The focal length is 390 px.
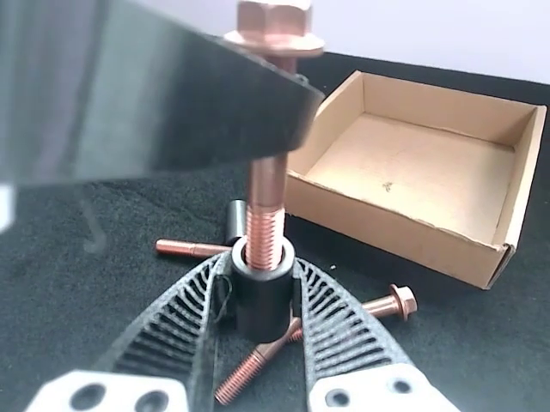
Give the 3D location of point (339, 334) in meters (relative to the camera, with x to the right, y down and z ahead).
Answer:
(0.016, 0.032, 0.092)

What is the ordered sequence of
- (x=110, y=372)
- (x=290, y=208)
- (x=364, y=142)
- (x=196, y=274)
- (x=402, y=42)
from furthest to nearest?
(x=402, y=42), (x=364, y=142), (x=290, y=208), (x=196, y=274), (x=110, y=372)

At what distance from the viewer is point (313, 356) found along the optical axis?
87 mm

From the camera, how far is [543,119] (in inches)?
11.14

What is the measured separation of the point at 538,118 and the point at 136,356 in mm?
314

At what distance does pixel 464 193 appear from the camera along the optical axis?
11.55 inches

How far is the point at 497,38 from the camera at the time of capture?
0.385 m

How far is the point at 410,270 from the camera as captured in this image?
0.261m

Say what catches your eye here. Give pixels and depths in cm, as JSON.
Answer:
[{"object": "black sleeve", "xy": [258, 296], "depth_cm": 11.9}]

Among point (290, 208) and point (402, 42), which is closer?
point (290, 208)

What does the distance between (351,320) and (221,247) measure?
0.176 m

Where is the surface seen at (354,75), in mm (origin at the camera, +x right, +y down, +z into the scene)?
(75, -111, 347)

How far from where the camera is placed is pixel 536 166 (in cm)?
32.3

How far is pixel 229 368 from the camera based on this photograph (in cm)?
21.8

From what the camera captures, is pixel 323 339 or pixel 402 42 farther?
pixel 402 42

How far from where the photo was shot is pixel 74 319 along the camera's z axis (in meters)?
0.249

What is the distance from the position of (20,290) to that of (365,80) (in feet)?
1.052

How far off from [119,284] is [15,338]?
0.223 ft
